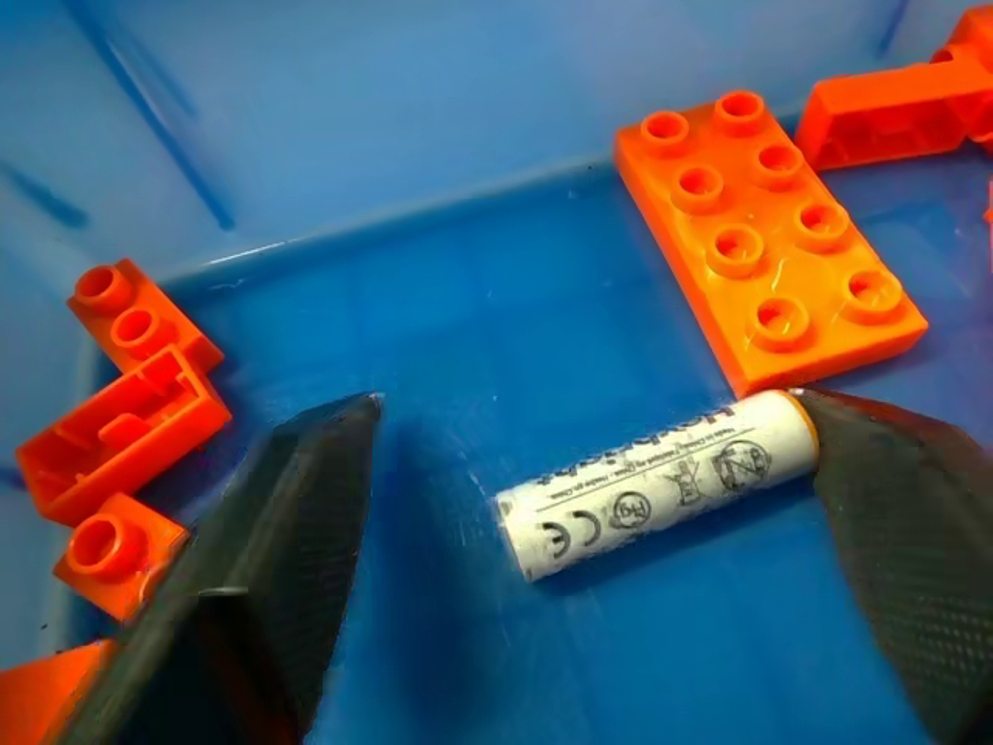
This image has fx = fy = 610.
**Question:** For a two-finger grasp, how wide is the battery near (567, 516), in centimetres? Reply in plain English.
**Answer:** To fit around the battery near (567, 516), the fingers should spread 1.4 cm.

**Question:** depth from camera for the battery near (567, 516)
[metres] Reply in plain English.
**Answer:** Relative to the camera, the battery near (567, 516) sits at a depth of 0.089 m.

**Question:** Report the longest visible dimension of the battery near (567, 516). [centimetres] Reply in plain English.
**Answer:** The length of the battery near (567, 516) is about 4.8 cm.

